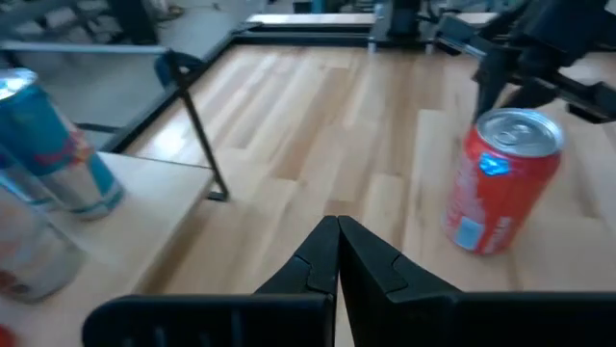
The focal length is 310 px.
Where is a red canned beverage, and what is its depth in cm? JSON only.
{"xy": [510, 157], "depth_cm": 21.1}
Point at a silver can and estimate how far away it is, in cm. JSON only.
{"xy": [41, 258], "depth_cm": 23.9}
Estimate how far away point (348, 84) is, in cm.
53.3
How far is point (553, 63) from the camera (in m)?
0.276
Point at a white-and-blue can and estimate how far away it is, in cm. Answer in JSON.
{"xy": [41, 139], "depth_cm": 24.6}
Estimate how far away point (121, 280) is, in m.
0.261
